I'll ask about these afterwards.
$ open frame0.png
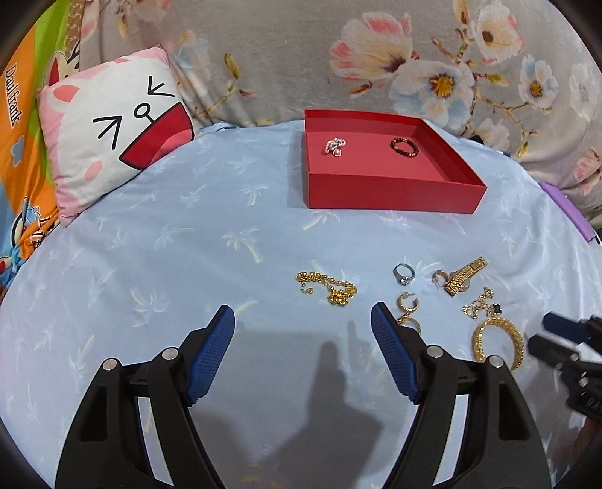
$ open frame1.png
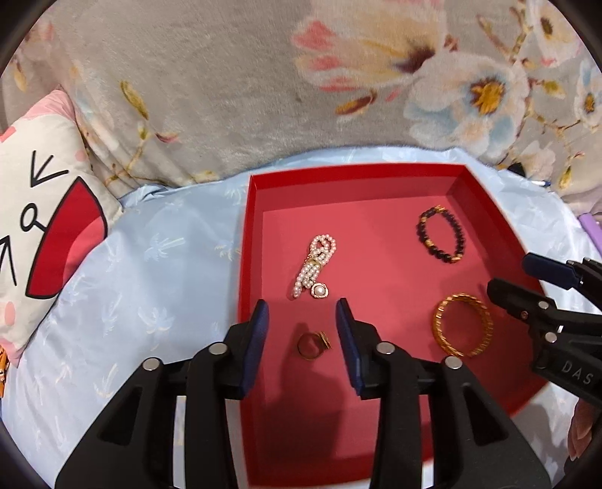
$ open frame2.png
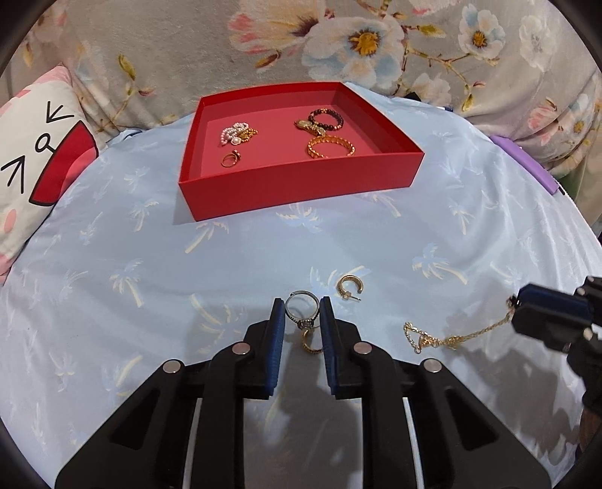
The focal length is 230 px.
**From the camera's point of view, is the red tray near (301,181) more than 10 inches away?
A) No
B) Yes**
A

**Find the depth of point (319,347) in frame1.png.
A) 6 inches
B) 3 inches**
A

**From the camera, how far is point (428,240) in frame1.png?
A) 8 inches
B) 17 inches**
A

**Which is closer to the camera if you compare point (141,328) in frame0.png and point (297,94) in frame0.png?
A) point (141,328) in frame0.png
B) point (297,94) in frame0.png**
A

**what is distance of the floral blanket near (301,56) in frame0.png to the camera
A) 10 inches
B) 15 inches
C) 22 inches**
B

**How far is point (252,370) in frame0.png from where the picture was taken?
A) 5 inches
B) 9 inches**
A

